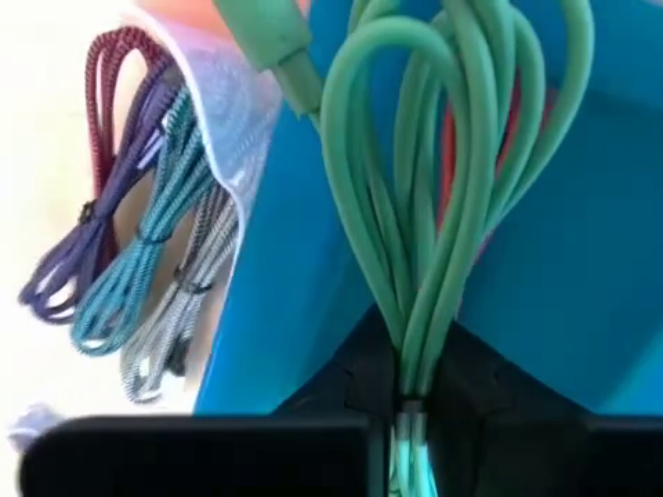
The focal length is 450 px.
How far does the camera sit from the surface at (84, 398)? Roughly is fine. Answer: Roughly 286 millimeters.
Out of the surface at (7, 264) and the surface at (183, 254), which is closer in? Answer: The surface at (183, 254).
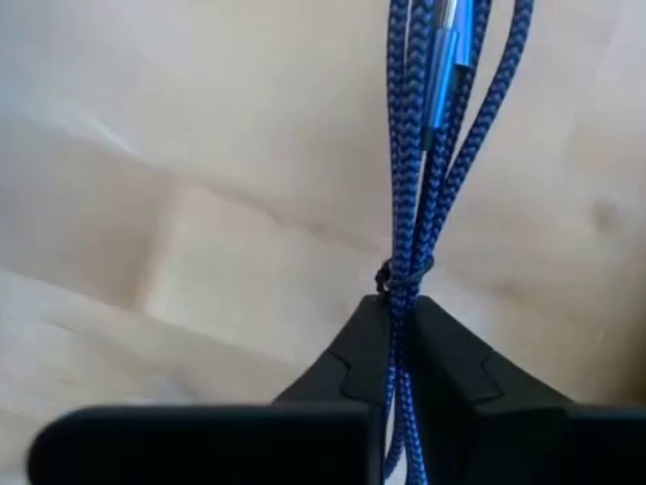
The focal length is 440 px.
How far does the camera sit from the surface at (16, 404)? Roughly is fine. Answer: Roughly 154 millimeters.
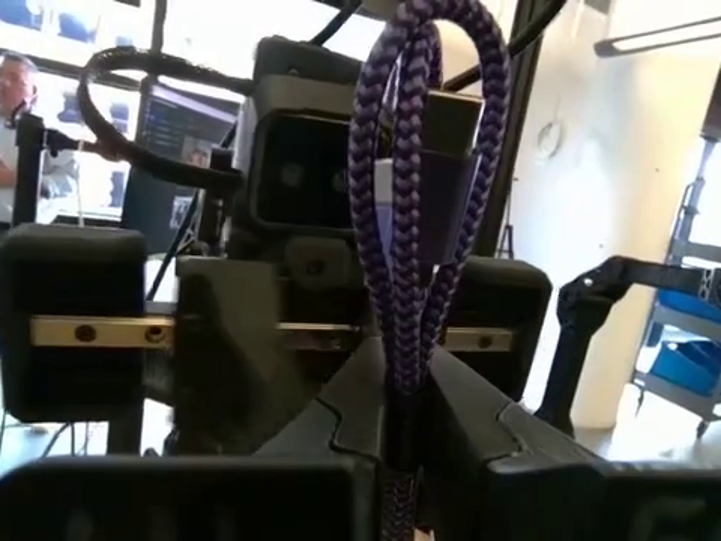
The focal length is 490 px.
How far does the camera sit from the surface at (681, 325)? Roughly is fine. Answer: Roughly 3463 millimeters.
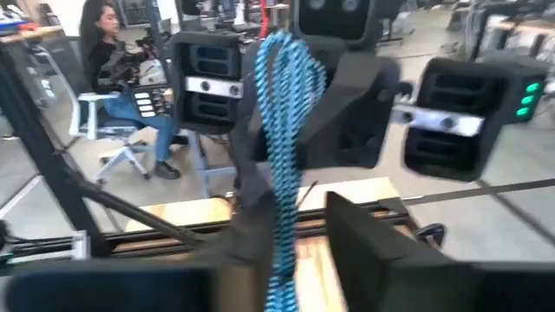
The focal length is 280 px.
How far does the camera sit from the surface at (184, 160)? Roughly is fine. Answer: Roughly 2680 millimeters.
